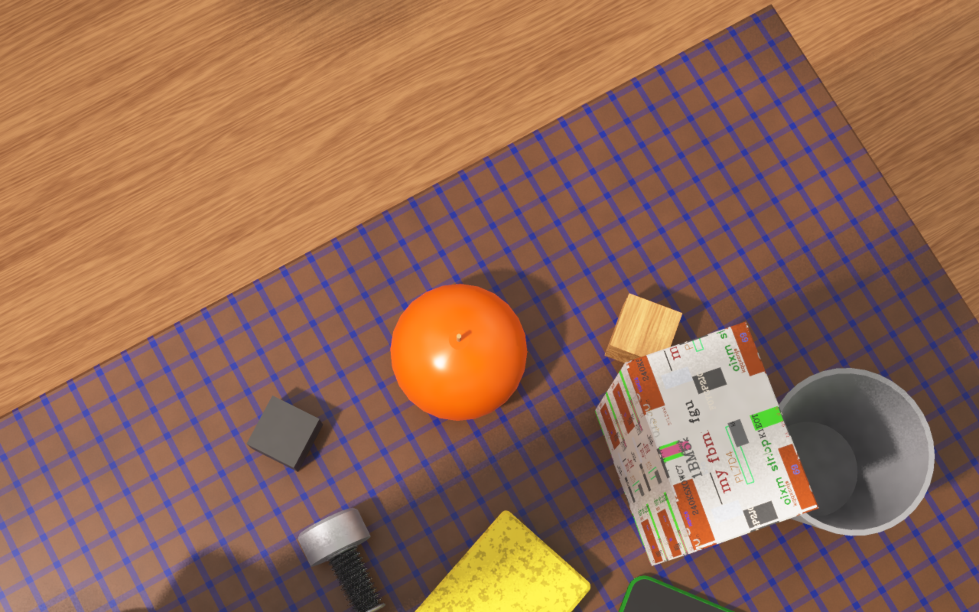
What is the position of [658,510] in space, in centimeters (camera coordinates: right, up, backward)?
(8.9, -10.7, -75.9)

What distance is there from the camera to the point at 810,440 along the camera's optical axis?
867 mm

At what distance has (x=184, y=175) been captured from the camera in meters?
1.880

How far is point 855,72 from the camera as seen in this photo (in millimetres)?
1931

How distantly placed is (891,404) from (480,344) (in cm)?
22.8

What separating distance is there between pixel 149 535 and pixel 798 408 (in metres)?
0.386

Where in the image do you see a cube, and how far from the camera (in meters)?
(642,330), 0.849 meters

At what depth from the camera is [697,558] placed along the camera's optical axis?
854 millimetres

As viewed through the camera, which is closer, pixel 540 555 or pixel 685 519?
pixel 685 519

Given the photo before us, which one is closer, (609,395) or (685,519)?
(685,519)

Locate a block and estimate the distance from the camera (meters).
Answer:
(284, 434), 0.841 meters

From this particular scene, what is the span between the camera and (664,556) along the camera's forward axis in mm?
792

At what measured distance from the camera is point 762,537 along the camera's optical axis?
0.858 metres

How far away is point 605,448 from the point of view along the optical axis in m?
0.867

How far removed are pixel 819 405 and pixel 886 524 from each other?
0.311ft

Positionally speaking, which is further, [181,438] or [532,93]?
[532,93]

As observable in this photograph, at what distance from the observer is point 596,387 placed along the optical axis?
2.871 ft

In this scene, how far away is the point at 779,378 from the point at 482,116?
108.4 centimetres

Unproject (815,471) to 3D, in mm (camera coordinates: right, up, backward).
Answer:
(194, -99, -863)
